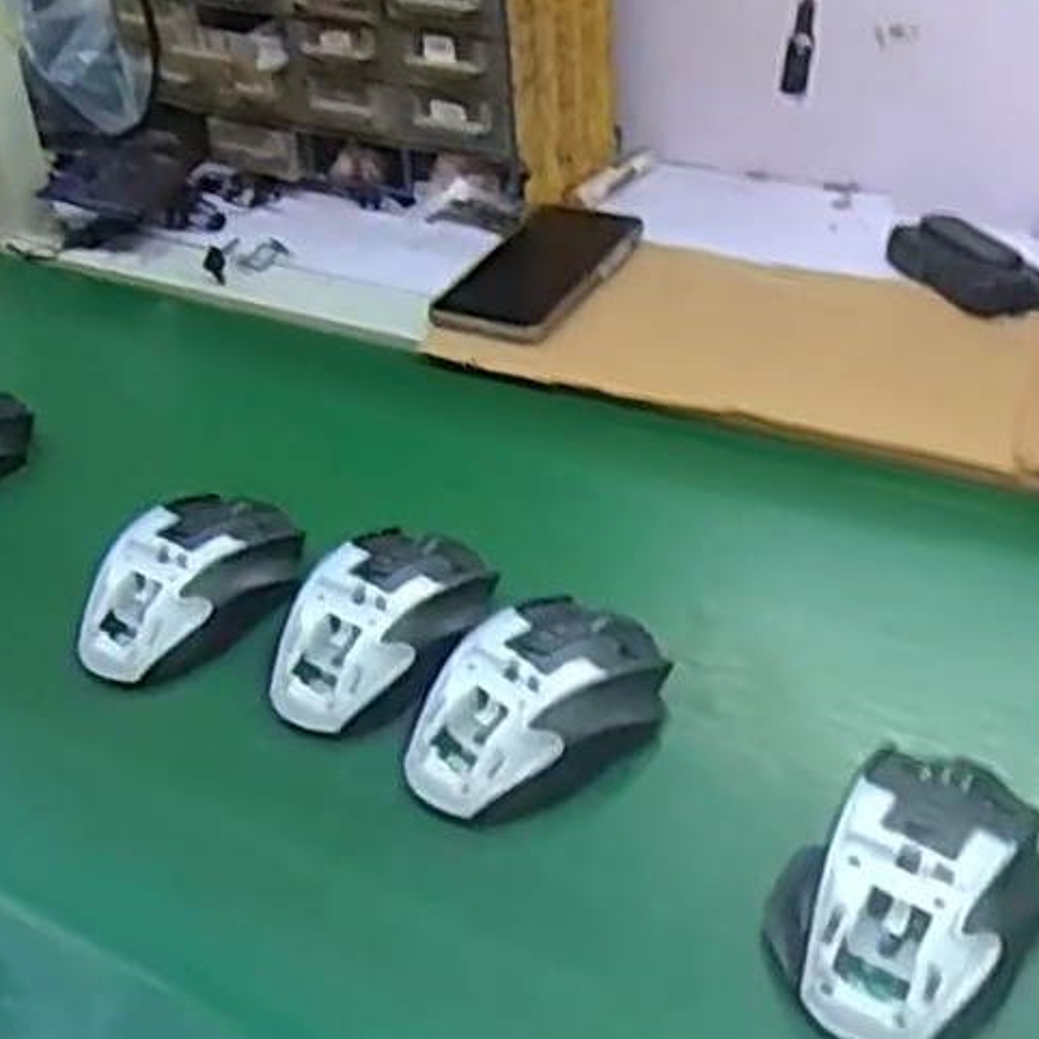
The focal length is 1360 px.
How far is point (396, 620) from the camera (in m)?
0.56
